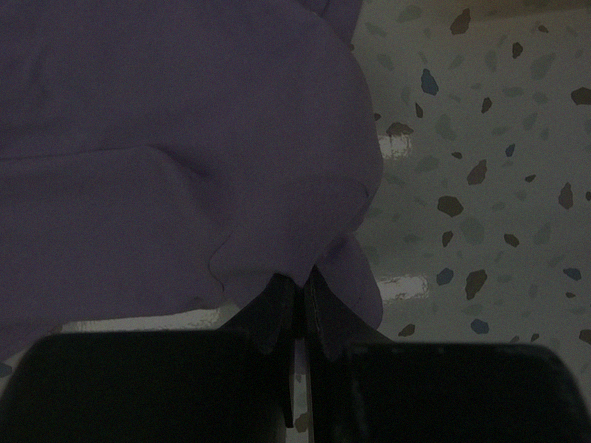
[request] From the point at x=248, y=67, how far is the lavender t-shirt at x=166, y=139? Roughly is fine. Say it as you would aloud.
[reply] eight centimetres
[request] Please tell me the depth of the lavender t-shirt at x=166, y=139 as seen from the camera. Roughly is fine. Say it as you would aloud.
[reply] twenty-nine centimetres
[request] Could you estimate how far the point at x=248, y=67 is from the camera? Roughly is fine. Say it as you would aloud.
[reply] twenty-eight centimetres
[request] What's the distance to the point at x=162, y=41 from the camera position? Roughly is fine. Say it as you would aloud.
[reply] twenty-eight centimetres
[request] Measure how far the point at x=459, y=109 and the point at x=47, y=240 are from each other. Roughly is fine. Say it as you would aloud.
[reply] thirty-five centimetres
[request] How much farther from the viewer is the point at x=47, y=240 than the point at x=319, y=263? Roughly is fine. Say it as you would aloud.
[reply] fifteen centimetres
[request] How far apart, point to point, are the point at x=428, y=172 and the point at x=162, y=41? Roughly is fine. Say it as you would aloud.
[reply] twenty-three centimetres
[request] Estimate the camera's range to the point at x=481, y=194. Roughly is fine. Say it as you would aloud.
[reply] twenty-nine centimetres
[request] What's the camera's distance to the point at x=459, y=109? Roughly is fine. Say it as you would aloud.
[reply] twenty-nine centimetres
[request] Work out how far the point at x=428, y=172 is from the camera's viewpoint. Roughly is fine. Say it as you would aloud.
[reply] twenty-nine centimetres
